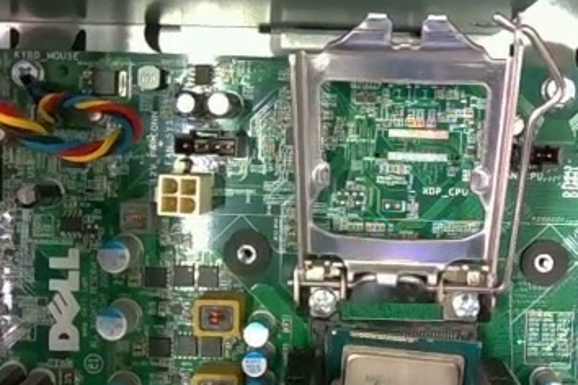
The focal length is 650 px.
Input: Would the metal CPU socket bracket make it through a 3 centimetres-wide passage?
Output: nope
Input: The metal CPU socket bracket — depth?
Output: 13.6 centimetres
